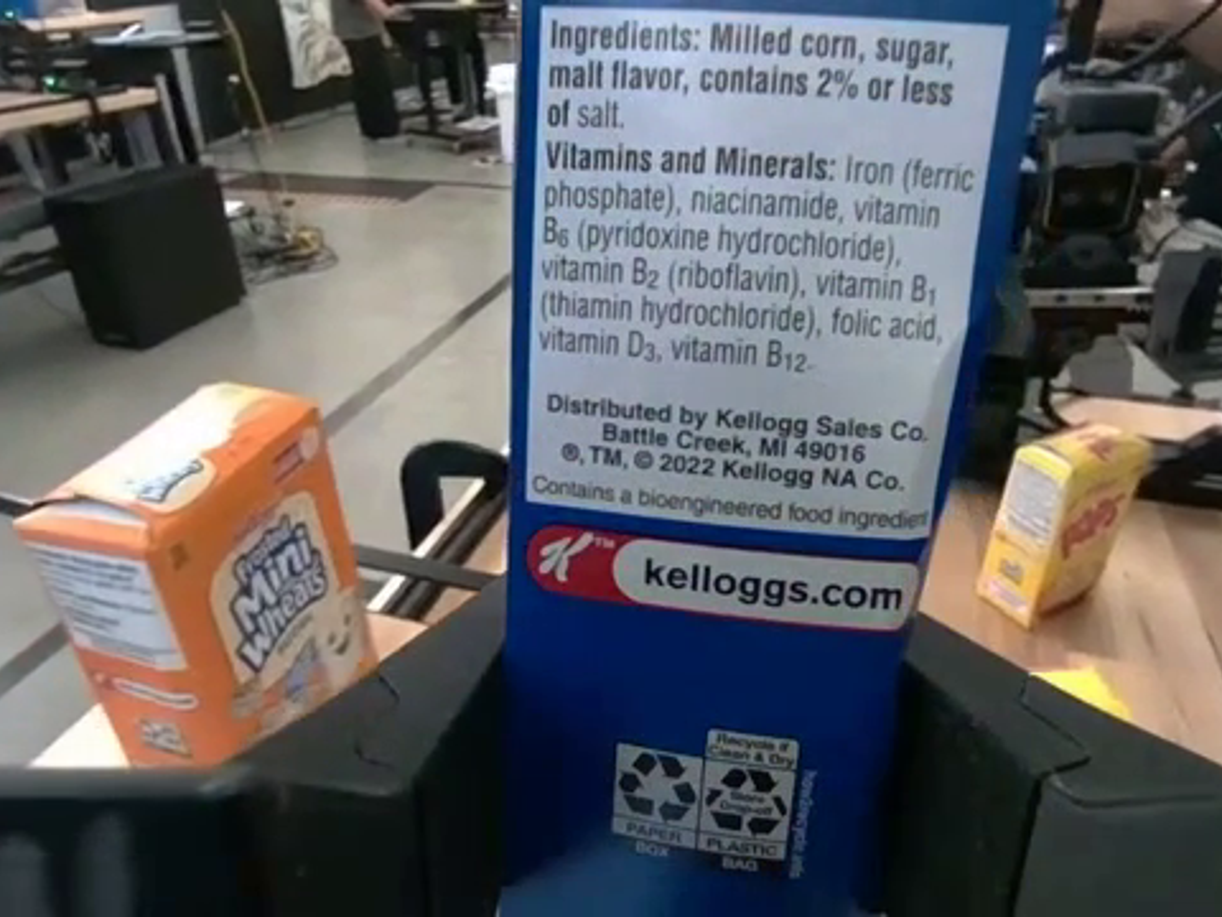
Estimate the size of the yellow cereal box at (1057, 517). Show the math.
Physical size ≈ 13.4 cm
Edges: (1015, 618), (1096, 426)
Apparent size = √((1096 − 1015)² + (618 − 426)²) = 208 px
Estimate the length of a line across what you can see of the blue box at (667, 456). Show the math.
Physical size ≈ 3.8 cm
Edges: (514, 453), (952, 462)
Apparent size = √((952 − 514)² + (462 − 453)²) = 438 px
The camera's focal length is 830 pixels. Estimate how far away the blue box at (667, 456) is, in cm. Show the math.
Depth = focal length × physical size / apparent size = 830 × 3.8 / 438 = 7.2 cm
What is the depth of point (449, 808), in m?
0.065
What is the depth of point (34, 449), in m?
2.545
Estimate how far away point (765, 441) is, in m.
0.071
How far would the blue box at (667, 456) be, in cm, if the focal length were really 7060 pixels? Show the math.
Depth = focal length × physical size / apparent size = 7060 × 3.8 / 438 = 61.3 cm
